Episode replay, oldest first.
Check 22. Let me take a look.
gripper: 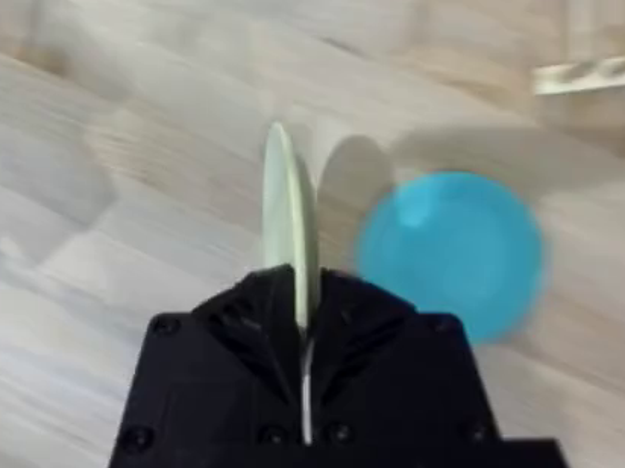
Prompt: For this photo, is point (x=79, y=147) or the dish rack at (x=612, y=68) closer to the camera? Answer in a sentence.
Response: Checking point (x=79, y=147) against the dish rack at (x=612, y=68), the one with less depth is the dish rack at (x=612, y=68).

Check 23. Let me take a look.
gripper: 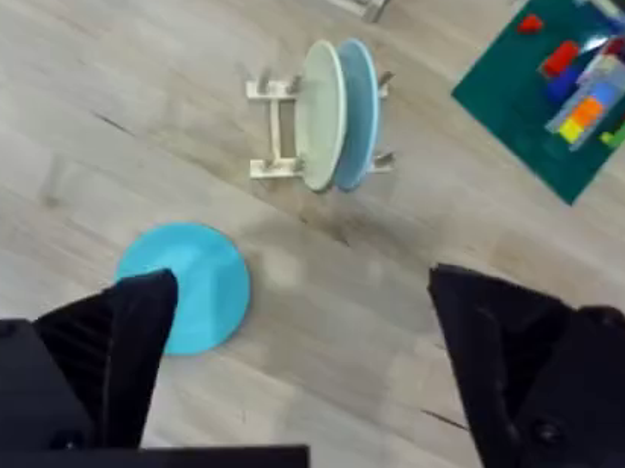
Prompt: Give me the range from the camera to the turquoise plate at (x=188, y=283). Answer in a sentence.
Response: Seen from the camera, the turquoise plate at (x=188, y=283) lies at a depth of 48.1 cm.

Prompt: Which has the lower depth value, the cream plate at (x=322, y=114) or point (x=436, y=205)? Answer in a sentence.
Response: Between the cream plate at (x=322, y=114) and point (x=436, y=205), the one more in the foreground is the cream plate at (x=322, y=114).

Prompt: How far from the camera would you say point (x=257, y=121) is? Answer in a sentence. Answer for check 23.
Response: The distance from the camera to point (x=257, y=121) is 49.5 cm.

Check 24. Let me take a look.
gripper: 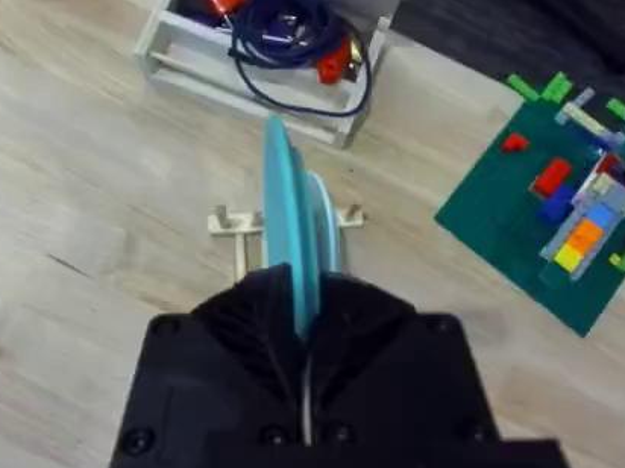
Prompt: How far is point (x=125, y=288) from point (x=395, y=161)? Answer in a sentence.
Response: The segment joining point (x=125, y=288) and point (x=395, y=161) has a length of 25.1 cm.

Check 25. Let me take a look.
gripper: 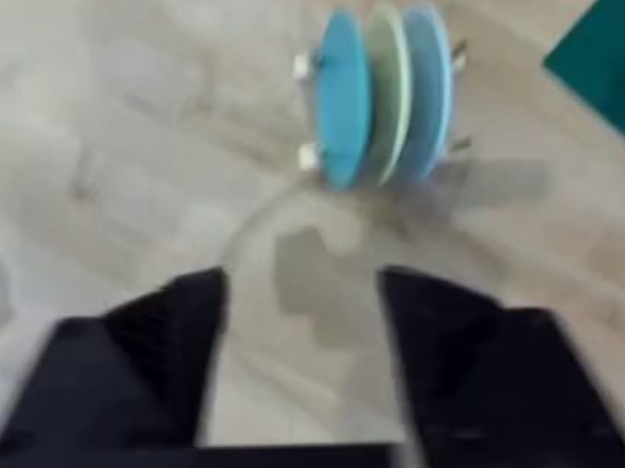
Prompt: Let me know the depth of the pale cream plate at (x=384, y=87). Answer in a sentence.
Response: The pale cream plate at (x=384, y=87) appears at a camera distance of 34.0 cm.

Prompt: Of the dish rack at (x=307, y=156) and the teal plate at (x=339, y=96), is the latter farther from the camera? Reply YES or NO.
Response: NO

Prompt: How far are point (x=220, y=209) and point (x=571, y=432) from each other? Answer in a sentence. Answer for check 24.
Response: The segment joining point (x=220, y=209) and point (x=571, y=432) has a length of 33.7 cm.

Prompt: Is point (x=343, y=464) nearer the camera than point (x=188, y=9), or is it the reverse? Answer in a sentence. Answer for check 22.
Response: From the camera's viewpoint, the closer of point (x=343, y=464) and point (x=188, y=9) is point (x=343, y=464).

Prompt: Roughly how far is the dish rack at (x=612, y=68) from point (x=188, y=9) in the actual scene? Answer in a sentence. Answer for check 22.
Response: The dish rack at (x=612, y=68) and point (x=188, y=9) sit about 26.5 cm from each other.

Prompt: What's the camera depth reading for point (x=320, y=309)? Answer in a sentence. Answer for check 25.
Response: The camera is separated from point (x=320, y=309) by 44.1 cm.

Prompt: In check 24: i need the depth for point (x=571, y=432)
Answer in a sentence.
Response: The camera sees point (x=571, y=432) at a depth of 45.8 cm.

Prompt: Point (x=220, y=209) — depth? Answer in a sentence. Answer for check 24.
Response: Point (x=220, y=209) sits 41.3 cm from the camera.

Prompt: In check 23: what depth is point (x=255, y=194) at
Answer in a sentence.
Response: The distance between the lens and point (x=255, y=194) is 49.5 cm.

